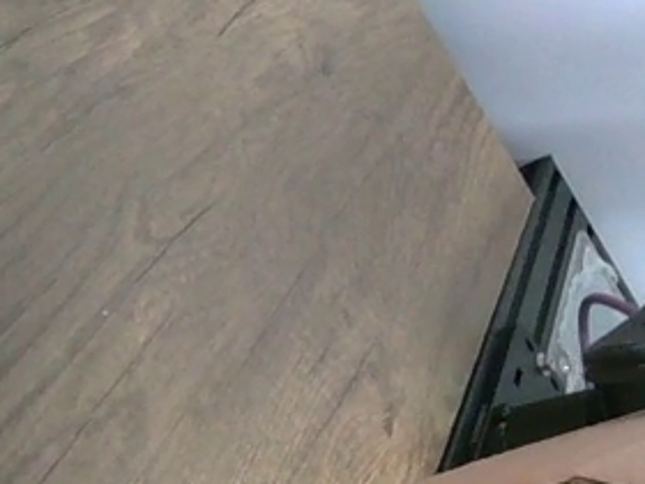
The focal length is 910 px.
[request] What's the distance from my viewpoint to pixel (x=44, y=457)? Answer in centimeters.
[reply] 30.2
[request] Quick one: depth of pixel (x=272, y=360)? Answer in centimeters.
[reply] 41.6
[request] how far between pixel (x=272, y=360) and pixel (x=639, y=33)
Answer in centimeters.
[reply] 43.2
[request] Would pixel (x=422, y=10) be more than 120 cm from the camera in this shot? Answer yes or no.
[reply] no
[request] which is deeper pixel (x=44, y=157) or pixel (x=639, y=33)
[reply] pixel (x=639, y=33)
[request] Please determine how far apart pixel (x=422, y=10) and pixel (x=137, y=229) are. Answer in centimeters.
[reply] 37.3
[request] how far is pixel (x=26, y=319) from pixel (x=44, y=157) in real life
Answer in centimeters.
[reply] 6.9
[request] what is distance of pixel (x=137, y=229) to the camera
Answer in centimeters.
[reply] 37.6
